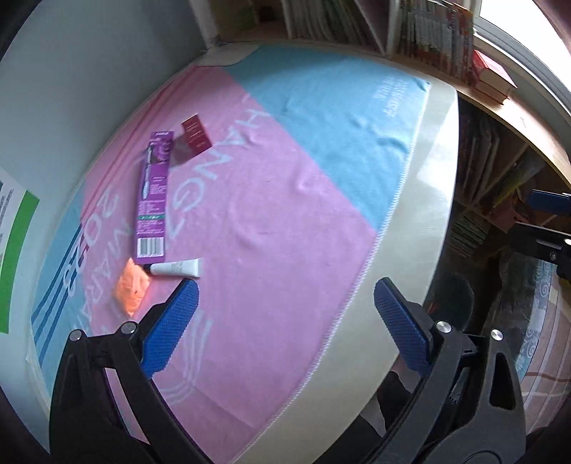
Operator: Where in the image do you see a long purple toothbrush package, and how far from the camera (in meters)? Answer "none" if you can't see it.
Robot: (153, 195), 0.26 m
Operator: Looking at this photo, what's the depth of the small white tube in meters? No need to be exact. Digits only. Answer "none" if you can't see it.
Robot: 0.21
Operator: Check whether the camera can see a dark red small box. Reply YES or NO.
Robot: YES
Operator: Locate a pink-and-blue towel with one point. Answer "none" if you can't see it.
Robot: (271, 200)
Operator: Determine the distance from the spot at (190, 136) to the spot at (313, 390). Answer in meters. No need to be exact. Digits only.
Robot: 0.33
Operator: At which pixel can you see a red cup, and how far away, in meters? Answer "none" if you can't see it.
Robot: none
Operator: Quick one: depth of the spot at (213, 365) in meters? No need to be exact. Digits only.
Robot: 0.18
